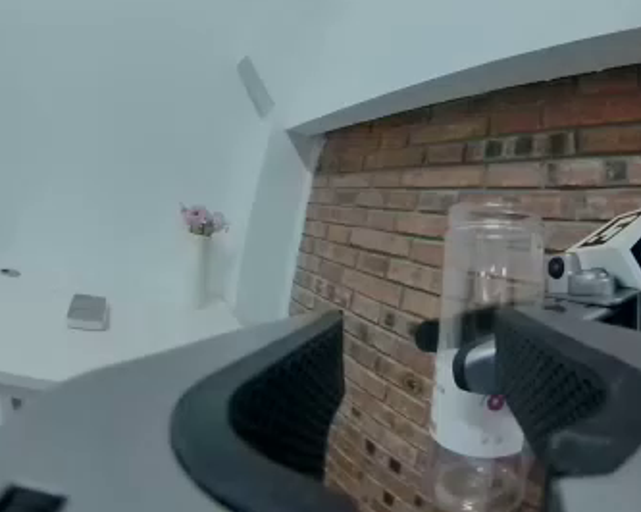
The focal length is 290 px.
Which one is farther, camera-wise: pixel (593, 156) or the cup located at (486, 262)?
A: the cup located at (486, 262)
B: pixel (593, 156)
B
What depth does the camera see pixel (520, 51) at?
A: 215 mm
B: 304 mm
B
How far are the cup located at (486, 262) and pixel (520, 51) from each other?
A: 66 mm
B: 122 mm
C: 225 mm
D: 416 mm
D
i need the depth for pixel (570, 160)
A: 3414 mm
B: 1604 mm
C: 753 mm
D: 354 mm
D
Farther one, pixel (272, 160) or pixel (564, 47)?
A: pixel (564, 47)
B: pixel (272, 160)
B
